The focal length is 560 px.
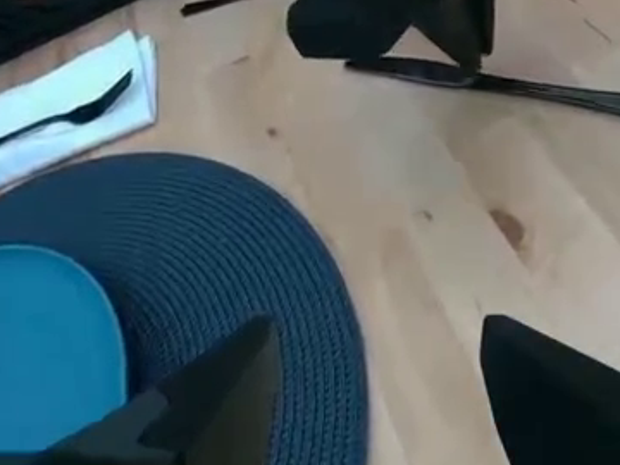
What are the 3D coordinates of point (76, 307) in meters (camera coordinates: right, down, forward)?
(-0.135, 0.044, 0.326)

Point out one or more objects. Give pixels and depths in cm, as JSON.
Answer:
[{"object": "knife", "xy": [548, 90], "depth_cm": 32.4}]

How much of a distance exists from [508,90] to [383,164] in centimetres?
8.9

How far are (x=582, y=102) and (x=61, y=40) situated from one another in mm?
486

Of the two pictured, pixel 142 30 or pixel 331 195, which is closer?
pixel 331 195

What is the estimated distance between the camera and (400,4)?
0.823ft

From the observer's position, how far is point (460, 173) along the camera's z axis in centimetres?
31.2

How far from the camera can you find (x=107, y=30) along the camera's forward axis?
1.774ft

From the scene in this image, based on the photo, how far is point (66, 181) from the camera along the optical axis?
16.15 inches

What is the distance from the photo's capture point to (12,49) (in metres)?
0.565

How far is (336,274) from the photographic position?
0.969ft

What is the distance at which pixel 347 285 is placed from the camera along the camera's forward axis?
0.292m

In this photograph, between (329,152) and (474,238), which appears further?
(329,152)

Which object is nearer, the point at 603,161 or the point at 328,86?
the point at 603,161

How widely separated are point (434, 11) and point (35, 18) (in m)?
0.444

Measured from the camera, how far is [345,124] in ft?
1.192

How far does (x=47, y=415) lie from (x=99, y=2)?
1.376 ft

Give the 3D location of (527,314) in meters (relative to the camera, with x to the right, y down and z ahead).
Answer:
(0.100, 0.038, 0.253)
